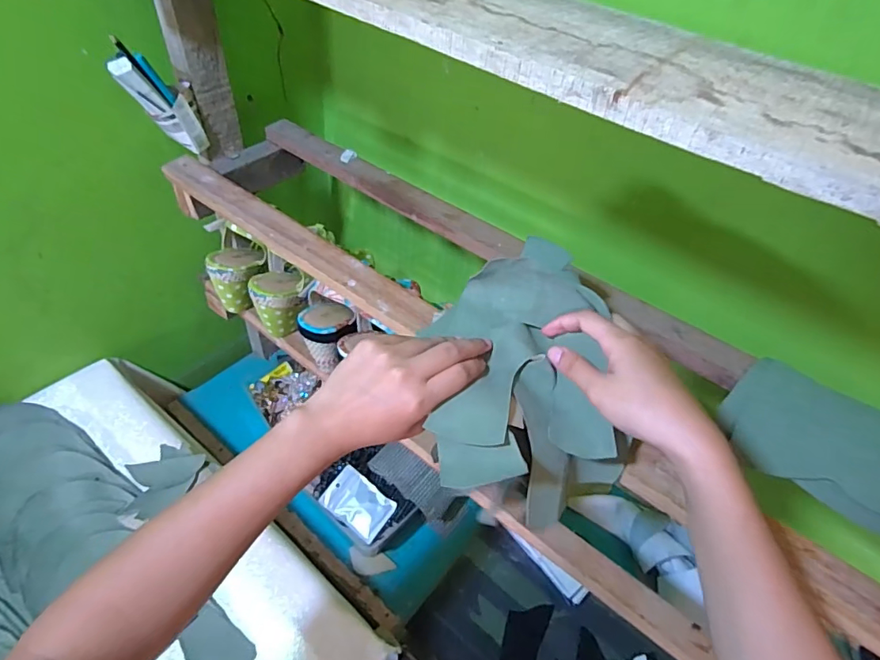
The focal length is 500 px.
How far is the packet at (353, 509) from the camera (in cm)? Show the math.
Edge pixels: (331, 482), (384, 526)
True size ≈ 10.0 cm
Size in pixels = √((384 - 331)² + (526 - 482)²) = 69 px
Depth = focal length · true size / size in pixels = 500 · 10.0 / 69 = 72.5 cm
